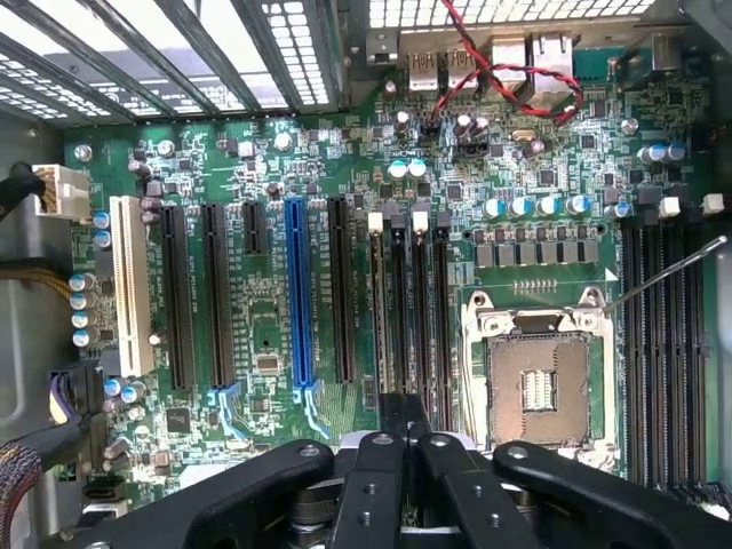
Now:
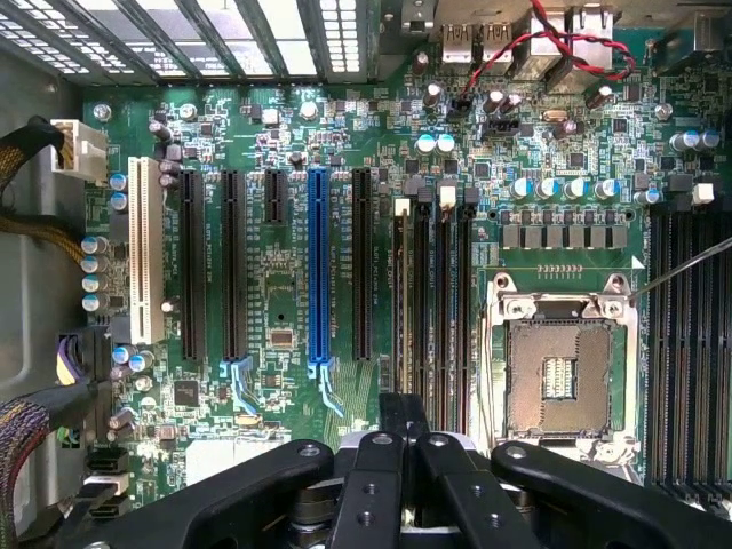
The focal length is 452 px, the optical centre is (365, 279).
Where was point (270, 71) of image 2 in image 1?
[242, 106]
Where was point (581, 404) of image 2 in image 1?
[561, 415]
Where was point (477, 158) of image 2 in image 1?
[449, 180]
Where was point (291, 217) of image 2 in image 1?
[270, 246]
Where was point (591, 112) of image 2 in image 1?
[559, 130]
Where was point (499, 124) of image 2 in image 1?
[468, 147]
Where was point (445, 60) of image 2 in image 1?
[412, 88]
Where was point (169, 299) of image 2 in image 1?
[157, 330]
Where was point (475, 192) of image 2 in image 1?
[446, 216]
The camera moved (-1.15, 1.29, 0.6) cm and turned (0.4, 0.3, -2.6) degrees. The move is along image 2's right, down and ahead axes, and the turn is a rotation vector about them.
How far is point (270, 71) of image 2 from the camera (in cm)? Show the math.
Same point in image 1: (242, 106)
Lens distortion: small
Without the rotation = (242, 106) rotated by (-0.4, -0.3, 2.6) degrees = (248, 104)
Disparity in y = 104 - 71 = 33 px
Pixels from centre = 104 - 279 = -175 px
Depth = (focal length * move down - pixels from centre * move ahead) / disparity = (452 * 1.29 - (-175) * 0.6) / 33 = (583.08 - (-105)) / 33 = 688.08 / 33 = 20.9 cm
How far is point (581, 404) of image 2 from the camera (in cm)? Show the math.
Same point in image 1: (561, 415)
Lens distortion: small
Without the rotation = (561, 415) rotated by (-0.4, -0.3, 2.6) degrees = (552, 427)
Disparity in x = 552 - 581 = -29 px
Pixels from centre = 552 - 365 = 187 px
Depth = (focal length * move right - pixels from centre * move ahead) / disparity = (452 * (-1.15) - 187 * 0.6) / (-29) = (-519.8 - 112.2) / (-29) = -632 / (-29) = 21.8 cm
